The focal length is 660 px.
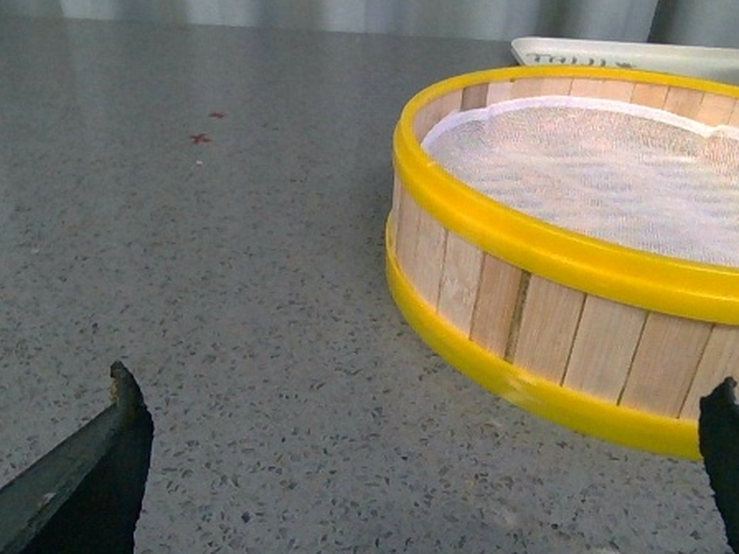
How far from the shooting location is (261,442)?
0.203 m

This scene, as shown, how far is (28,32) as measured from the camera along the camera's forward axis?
2.118 ft

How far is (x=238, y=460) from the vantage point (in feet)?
0.645

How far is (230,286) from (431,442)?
0.116 meters

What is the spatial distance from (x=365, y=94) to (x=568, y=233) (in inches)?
14.06

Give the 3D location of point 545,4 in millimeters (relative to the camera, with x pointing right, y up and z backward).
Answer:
(190, 296, -714)

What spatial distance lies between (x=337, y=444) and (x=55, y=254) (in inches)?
6.62

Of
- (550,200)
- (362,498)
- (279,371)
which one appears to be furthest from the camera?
(550,200)

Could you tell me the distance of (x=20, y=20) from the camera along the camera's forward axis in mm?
684

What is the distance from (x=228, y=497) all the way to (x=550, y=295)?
0.111 m

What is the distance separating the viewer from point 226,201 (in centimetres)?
34.6

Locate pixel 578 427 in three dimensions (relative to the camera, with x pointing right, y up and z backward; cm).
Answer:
(6.7, -4.9, -21.3)

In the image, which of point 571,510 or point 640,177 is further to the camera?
point 640,177

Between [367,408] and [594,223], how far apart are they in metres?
0.133

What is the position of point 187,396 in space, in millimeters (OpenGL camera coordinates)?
(-61, -40, -219)

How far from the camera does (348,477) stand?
7.62 inches

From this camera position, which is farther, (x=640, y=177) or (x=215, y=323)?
(x=640, y=177)

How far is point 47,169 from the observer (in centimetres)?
37.1

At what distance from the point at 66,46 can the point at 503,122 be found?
1.494 ft

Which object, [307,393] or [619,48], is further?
[619,48]

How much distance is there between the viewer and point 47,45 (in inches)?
23.91

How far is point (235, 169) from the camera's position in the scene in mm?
382

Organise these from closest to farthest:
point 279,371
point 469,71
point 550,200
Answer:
1. point 279,371
2. point 550,200
3. point 469,71
